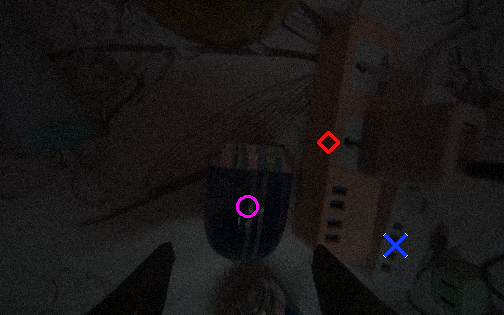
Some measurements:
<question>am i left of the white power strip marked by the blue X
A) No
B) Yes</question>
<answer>B</answer>
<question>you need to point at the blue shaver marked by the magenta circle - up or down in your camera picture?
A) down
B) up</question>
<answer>B</answer>
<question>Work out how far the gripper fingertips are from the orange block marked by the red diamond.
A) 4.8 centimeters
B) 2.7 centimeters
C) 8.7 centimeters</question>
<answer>C</answer>
